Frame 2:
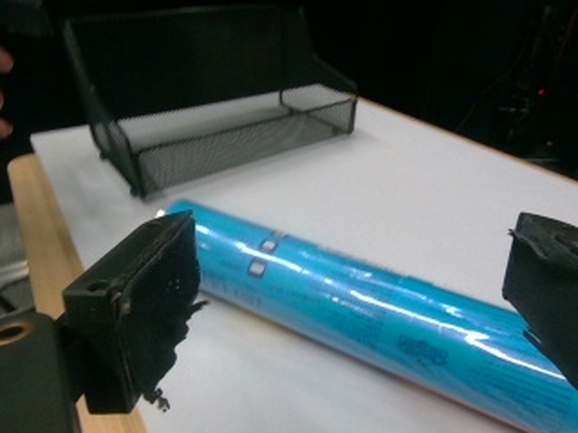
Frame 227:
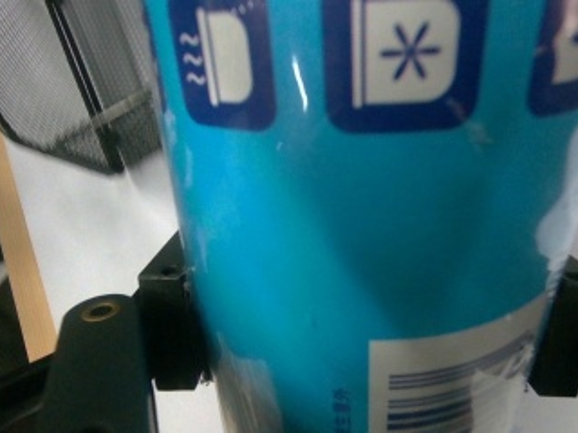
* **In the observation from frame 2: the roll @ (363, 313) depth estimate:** 9 inches
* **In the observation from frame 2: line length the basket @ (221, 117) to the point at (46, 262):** 14 inches
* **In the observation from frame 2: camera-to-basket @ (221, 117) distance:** 25 inches
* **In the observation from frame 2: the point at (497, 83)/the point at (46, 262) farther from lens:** the point at (497, 83)
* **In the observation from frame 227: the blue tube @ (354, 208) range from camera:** 2 inches
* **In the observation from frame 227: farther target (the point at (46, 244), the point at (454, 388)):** the point at (46, 244)
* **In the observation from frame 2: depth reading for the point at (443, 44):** 69 inches
